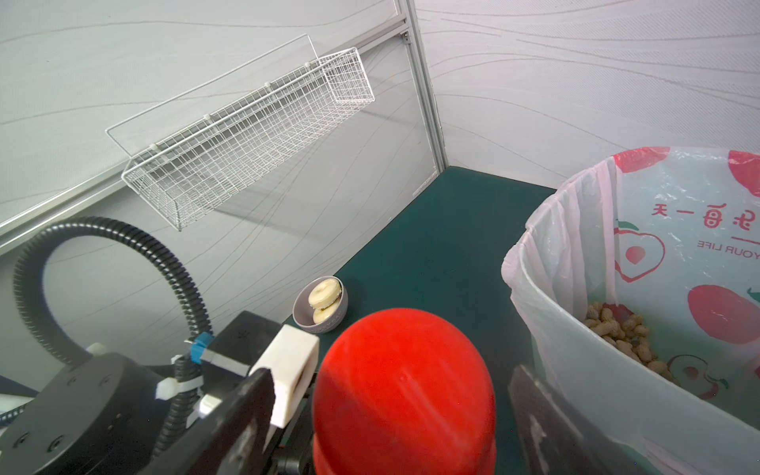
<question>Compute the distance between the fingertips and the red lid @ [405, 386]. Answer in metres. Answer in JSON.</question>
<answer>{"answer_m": 0.008}</answer>
